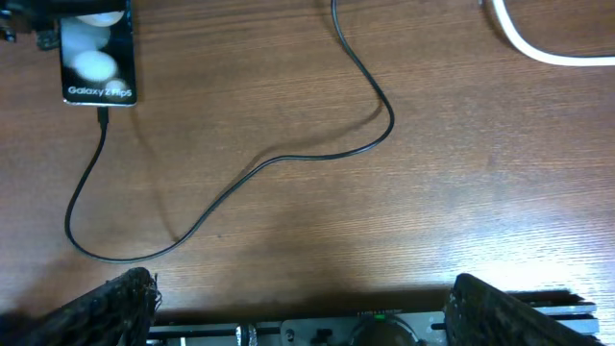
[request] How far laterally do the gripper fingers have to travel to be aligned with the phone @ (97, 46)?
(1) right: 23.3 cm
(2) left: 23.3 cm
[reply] 2
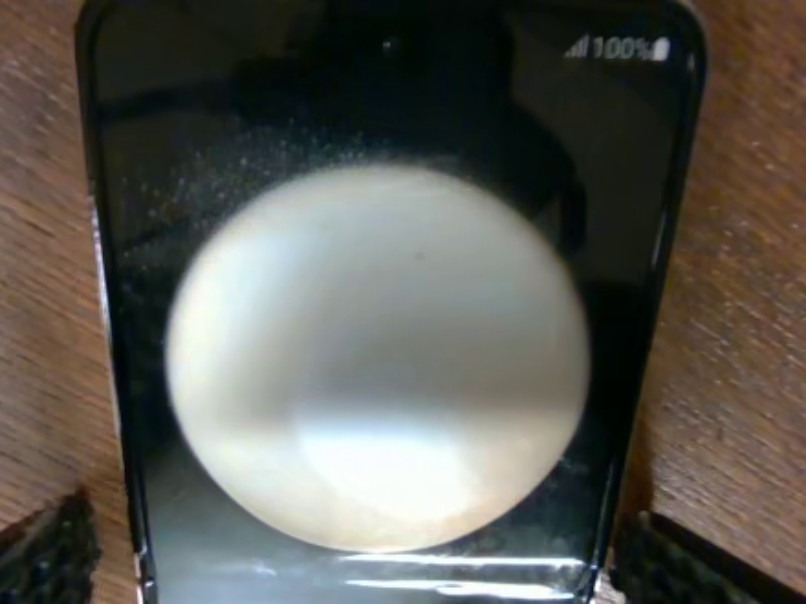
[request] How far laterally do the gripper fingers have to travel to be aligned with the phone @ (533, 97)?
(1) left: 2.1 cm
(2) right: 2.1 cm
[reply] 2
